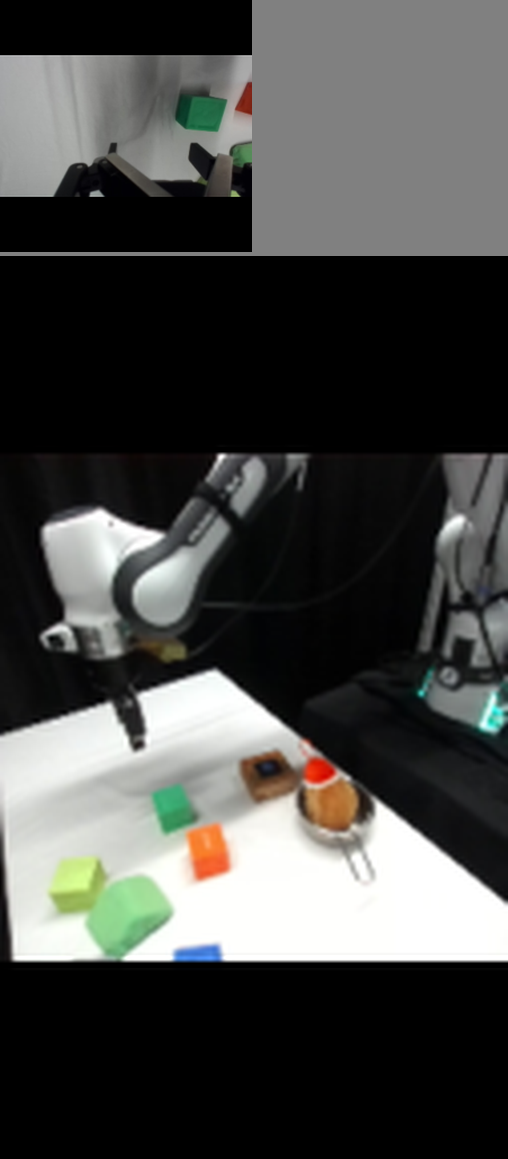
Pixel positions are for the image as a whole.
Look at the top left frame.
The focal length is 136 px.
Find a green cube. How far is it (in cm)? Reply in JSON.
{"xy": [202, 112], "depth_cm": 22.0}
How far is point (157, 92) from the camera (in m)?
0.26
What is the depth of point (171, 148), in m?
0.29
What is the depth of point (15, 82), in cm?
26.4
